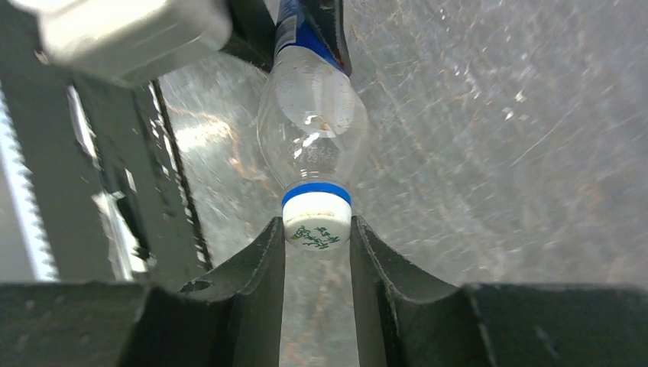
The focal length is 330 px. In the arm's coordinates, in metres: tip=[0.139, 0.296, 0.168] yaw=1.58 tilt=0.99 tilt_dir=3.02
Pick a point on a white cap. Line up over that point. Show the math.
White cap: at (315, 210)
Spot straight below the gripper: (318, 221)
Offset right in the picture ~ -0.005 m
Offset up in the picture ~ 0.005 m
Picture right, in the arm's axes = (cos(yaw), sin(yaw)) = (cos(1.58), sin(1.58)) = (-0.009, 1.000)
Picture up, in the arm's axes = (-sin(yaw), cos(yaw)) = (-1.000, -0.009)
Move = offset right * picture right + offset up * picture up = -0.005 * (-0.009, 1.000) + 0.005 * (-1.000, -0.009) = (-0.005, -0.005) m
Goal = tip + move = (0.139, 0.296) + (-0.005, -0.005) = (0.134, 0.291) m
Distance to move = sqrt((-0.005)**2 + (-0.005)**2) = 0.007 m
Lined up before the move (within 0.02 m)? 0.007 < 0.02, so yes
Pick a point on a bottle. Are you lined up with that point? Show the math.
Bottle: at (311, 118)
Spot straight below the gripper: (318, 221)
Offset right in the picture ~ -0.004 m
Offset up in the picture ~ 0.047 m
Picture right, in the arm's axes = (cos(yaw), sin(yaw)) = (cos(1.58), sin(1.58)) = (-0.009, 1.000)
Picture up, in the arm's axes = (-sin(yaw), cos(yaw)) = (-1.000, -0.009)
Move = offset right * picture right + offset up * picture up = -0.004 * (-0.009, 1.000) + 0.047 * (-1.000, -0.009) = (-0.047, -0.004) m
Goal = tip + move = (0.139, 0.296) + (-0.047, -0.004) = (0.092, 0.292) m
Distance to move = sqrt((-0.047)**2 + (-0.004)**2) = 0.047 m
Lined up (within 0.02 m)? 0.047 >= 0.02, so no
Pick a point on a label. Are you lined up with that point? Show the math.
Label: at (296, 34)
Spot straight below the gripper: (318, 221)
Offset right in the picture ~ -0.008 m
Offset up in the picture ~ 0.102 m
Picture right, in the arm's axes = (cos(yaw), sin(yaw)) = (cos(1.58), sin(1.58)) = (-0.009, 1.000)
Picture up, in the arm's axes = (-sin(yaw), cos(yaw)) = (-1.000, -0.009)
Move = offset right * picture right + offset up * picture up = -0.008 * (-0.009, 1.000) + 0.102 * (-1.000, -0.009) = (-0.102, -0.009) m
Goal = tip + move = (0.139, 0.296) + (-0.102, -0.009) = (0.037, 0.287) m
Distance to move = sqrt((-0.102)**2 + (-0.009)**2) = 0.102 m
Lined up (within 0.02 m)? 0.102 >= 0.02, so no
